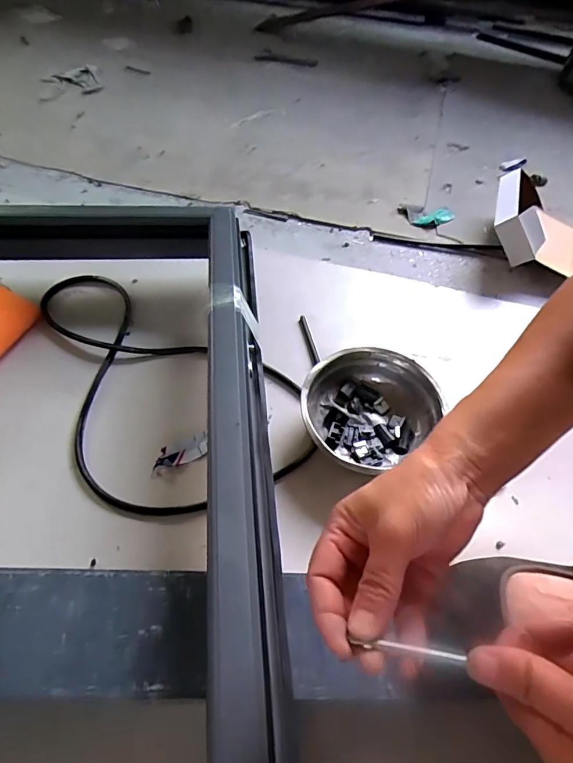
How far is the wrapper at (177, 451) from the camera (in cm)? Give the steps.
Edges: (153, 466), (207, 446)
Physical size: about 7.3 cm
Size in the image = sqrt((207 - 153)^2 + (466 - 446)^2) = 58 px
Focal length: about 460 px
Distance = focal length * physical size / size in the image = 460 * 7.3 / 58 = 57.9 cm
